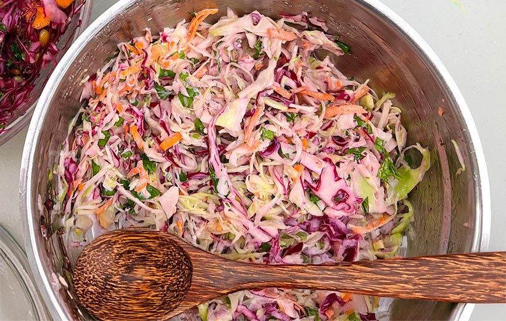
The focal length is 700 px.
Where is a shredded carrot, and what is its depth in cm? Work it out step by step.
Location: (343, 110)
Edges: (325, 112), (364, 109)
Span in the image = √((364 − 325)² + (112 − 109)²) = 39 px
Real span ≈ 2.7 cm
Distance from the camera = focal length × real span / span in the image = 700 × 2.7 / 39 = 48.5 cm
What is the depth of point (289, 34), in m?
0.479
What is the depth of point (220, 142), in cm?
47.8
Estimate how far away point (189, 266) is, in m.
0.438
